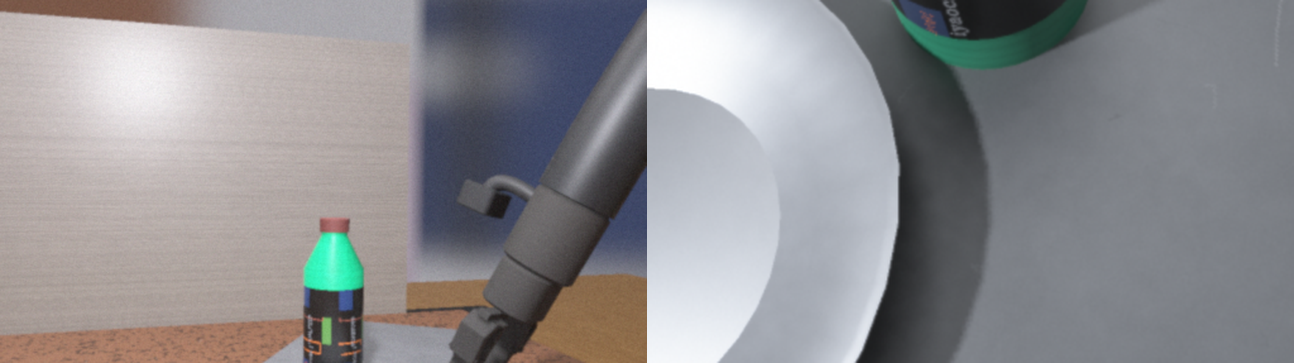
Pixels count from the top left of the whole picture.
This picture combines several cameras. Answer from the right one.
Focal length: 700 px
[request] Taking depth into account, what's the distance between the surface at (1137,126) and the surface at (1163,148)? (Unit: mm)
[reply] 9mm
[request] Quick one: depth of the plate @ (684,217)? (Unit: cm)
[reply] 19.8cm
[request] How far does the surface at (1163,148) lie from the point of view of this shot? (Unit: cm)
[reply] 18.4cm
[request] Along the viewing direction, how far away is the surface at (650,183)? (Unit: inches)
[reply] 8.0in
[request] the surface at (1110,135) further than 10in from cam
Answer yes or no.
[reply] no
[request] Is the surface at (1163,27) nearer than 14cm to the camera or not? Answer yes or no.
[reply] no
